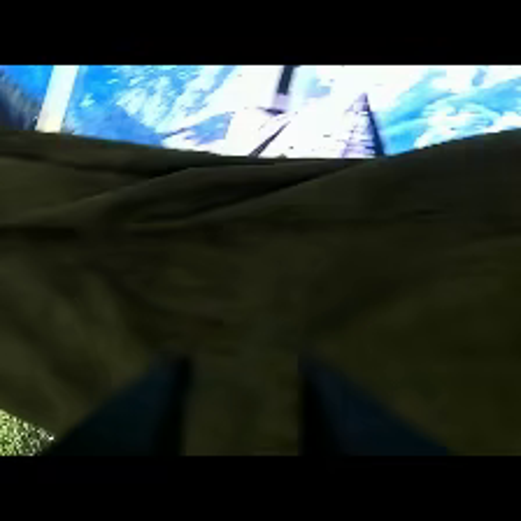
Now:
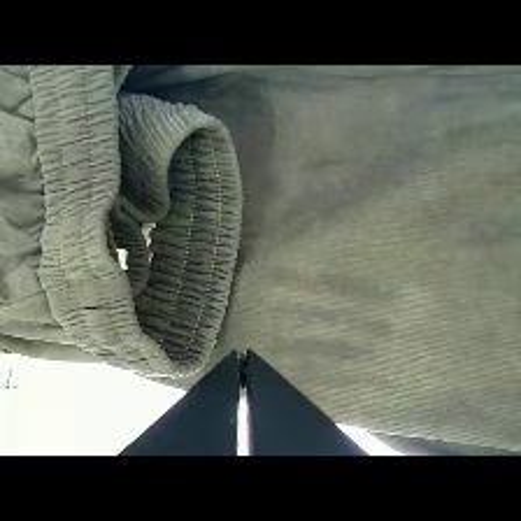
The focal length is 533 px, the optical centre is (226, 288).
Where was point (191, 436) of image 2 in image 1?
on the gripper
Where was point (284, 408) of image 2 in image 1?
on the gripper
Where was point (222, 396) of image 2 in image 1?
on the gripper
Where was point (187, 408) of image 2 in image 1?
on the gripper
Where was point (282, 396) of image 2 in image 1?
on the gripper
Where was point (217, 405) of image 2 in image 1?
on the gripper
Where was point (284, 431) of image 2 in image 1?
on the gripper
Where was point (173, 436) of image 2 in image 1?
on the gripper
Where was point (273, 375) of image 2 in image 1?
on the gripper
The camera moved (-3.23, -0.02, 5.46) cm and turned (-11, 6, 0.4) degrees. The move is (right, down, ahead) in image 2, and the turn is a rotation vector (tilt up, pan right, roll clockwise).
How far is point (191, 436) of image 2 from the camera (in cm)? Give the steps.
In image 1: it moves with the camera, so can't triangulate
Depth by eye: about 10.9 cm
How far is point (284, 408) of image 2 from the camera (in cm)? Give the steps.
In image 1: it moves with the camera, so can't triangulate
Depth by eye: about 12.3 cm
